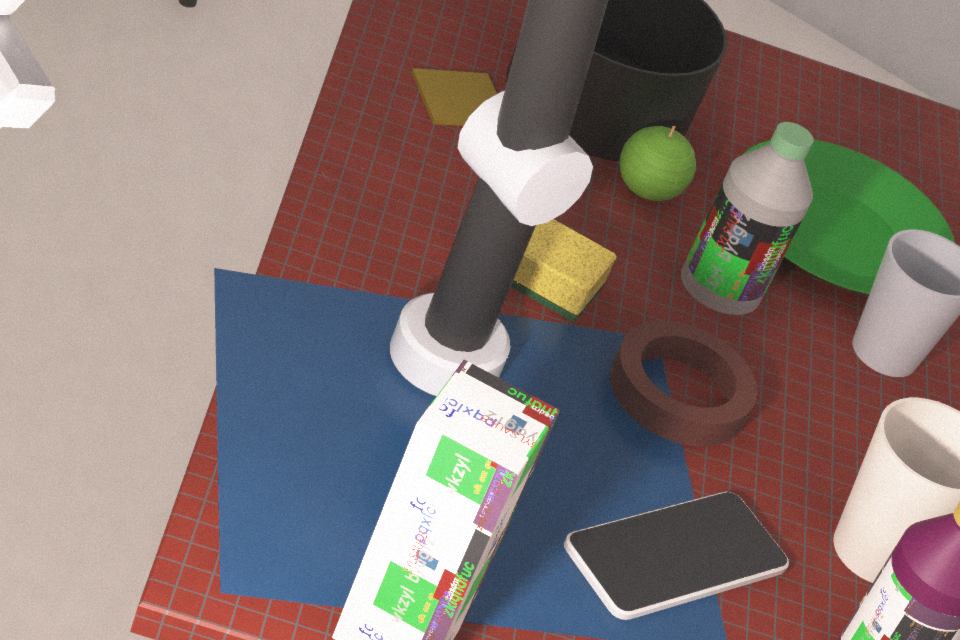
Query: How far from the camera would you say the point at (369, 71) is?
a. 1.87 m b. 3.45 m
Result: a
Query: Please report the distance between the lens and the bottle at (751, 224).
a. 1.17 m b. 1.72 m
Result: b
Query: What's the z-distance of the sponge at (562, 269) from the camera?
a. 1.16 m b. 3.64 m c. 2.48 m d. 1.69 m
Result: d
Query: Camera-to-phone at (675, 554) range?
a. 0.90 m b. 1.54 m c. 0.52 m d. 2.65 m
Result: b
